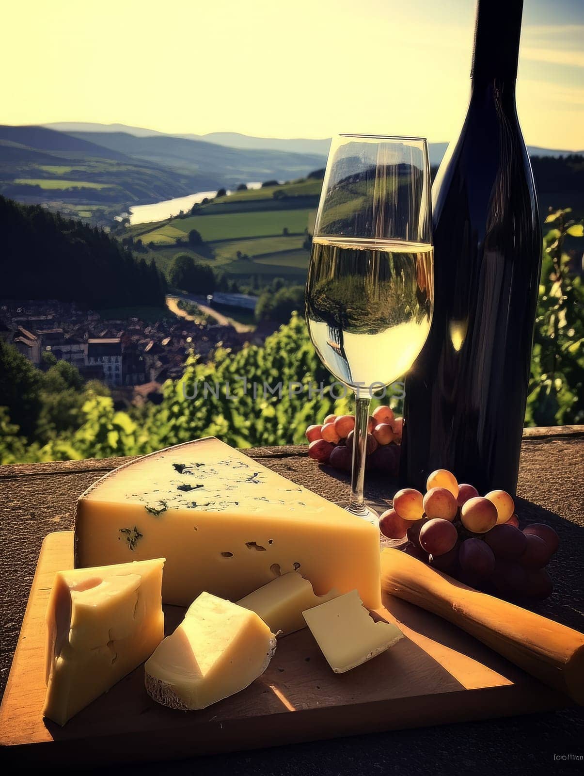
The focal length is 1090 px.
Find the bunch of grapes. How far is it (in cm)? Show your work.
Location: (472, 537)
Edge pixels: (393, 500), (550, 577)
Span in the image = sqrt((550 - 393)^2 + (577 - 500)^2) = 175 px
True span ≈ 8.5 cm
Distance from the camera = focal length * true span / span in the image = 1090 * 8.5 / 175 = 52.9 cm
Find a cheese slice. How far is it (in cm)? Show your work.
Location: (224, 526)
Edge pixels: (77, 503), (378, 554)
Span in the image = sqrt((378 - 77)^2 + (554 - 503)^2) = 305 px
True span ≈ 15.0 cm
Distance from the camera = focal length * true span / span in the image = 1090 * 15.0 / 305 = 53.6 cm
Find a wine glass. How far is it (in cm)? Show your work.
Location: (370, 271)
Edge pixels: (355, 514), (377, 135)
Span in the image = sqrt((377 - 355)^2 + (514 - 135)^2) = 380 px
True span ≈ 19.3 cm
Distance from the camera = focal length * true span / span in the image = 1090 * 19.3 / 380 = 55.4 cm
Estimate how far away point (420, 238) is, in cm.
55.8
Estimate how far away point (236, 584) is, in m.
0.54
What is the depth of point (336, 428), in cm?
64.8
